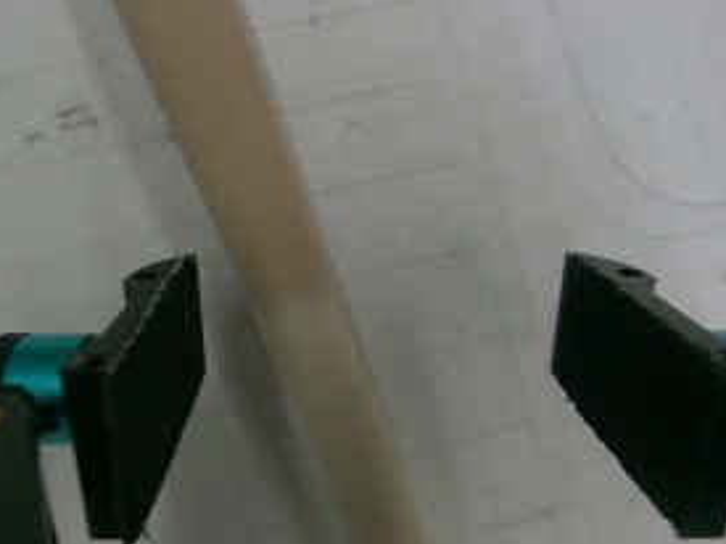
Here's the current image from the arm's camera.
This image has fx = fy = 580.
depth at the handle located at [249, 178] ... 4.7 inches
the point at [304, 241] depth value ... 4.8 inches
measured depth of the point at [112, 56] ... 4.7 inches
the point at [399, 534] depth from viewpoint ... 4.7 inches
the point at [627, 408] range from camera ... 3.3 inches
camera range to the point at [286, 167] ... 4.8 inches
nearest pick (the point at [178, 402], the point at [584, 542]) ... the point at [178, 402]
straight-line distance the point at [399, 534] to the handle located at [249, 178] ... 3.2 inches
